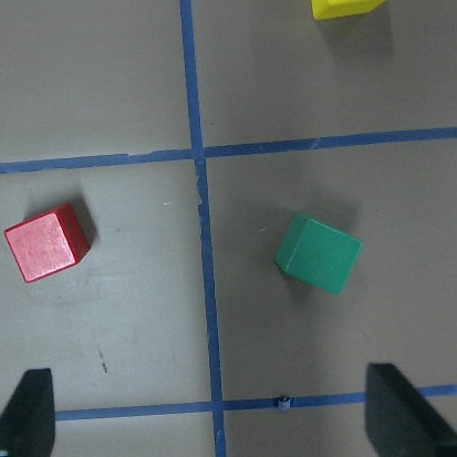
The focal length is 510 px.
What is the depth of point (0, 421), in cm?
11.8
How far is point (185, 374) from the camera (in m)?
0.478
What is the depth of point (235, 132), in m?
0.452
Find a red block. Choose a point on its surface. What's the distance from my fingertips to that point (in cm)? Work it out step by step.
Where the fingertips would meet: at (205, 377), depth ≈ 16.0 cm
Red block: at (48, 243), depth ≈ 41.5 cm
Ahead = object depth - fingertip depth = 41.5 - 16.0 = 25.5 cm
Right of the fingertips ≈ -10.8 cm
Down from the fingertips ≈ -1.7 cm
Distance = √(ahead² + right² + down²) = √(25.5² + (-10.8)² + (-1.7)²) = 27.7 cm
